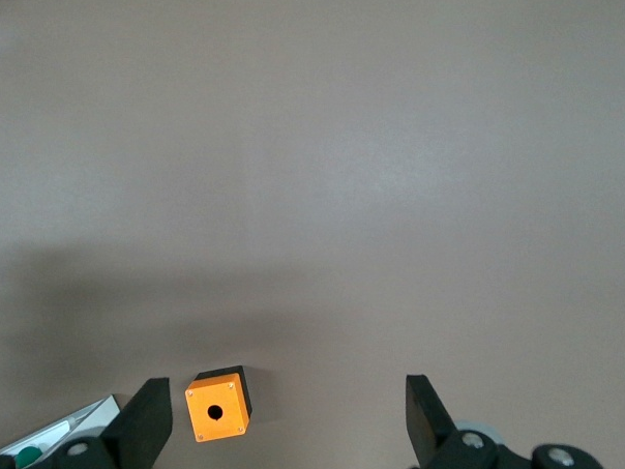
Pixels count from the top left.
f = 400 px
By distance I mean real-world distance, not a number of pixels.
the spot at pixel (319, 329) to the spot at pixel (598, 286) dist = 42 centimetres
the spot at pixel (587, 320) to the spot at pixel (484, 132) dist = 32 centimetres
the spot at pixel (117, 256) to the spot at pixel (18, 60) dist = 32 centimetres
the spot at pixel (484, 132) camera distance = 58 centimetres
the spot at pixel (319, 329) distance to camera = 61 centimetres
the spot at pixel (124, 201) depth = 60 centimetres
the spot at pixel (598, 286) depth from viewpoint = 59 centimetres
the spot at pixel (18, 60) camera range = 59 centimetres
